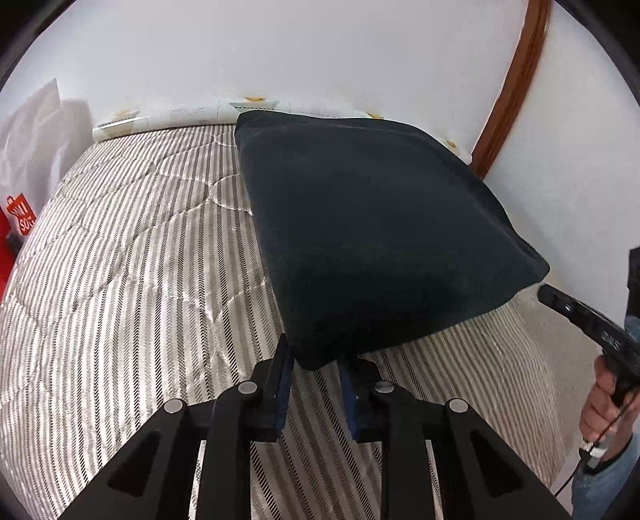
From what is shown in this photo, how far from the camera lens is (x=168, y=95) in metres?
0.289

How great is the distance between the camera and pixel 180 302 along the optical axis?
14.7 centimetres

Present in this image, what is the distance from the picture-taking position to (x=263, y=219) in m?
0.133

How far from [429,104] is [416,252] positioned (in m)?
0.574

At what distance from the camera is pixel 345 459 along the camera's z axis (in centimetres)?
10.9

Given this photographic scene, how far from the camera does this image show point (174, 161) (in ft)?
0.824

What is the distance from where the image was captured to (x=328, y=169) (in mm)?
158

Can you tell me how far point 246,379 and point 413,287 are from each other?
0.103 meters

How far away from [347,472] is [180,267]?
175 mm

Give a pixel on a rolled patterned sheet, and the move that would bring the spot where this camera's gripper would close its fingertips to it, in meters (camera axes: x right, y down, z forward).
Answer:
(180,116), offset (-0.227, -0.304, 0.169)

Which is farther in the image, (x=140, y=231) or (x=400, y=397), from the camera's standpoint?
(x=140, y=231)

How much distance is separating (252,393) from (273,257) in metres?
0.066

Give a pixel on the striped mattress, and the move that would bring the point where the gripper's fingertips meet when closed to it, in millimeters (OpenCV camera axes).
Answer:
(119, 280), offset (-147, -33, 12)

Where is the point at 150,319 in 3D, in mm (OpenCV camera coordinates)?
(-108, 27, 134)

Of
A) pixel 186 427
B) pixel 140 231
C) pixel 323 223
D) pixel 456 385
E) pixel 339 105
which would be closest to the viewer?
pixel 186 427

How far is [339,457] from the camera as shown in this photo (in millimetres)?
109

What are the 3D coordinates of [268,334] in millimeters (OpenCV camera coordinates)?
(-30, 35, 149)

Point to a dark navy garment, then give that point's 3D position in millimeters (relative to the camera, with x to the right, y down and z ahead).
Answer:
(371,239), at (28, -19, 122)

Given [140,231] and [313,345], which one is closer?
[313,345]

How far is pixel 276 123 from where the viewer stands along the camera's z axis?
241 millimetres
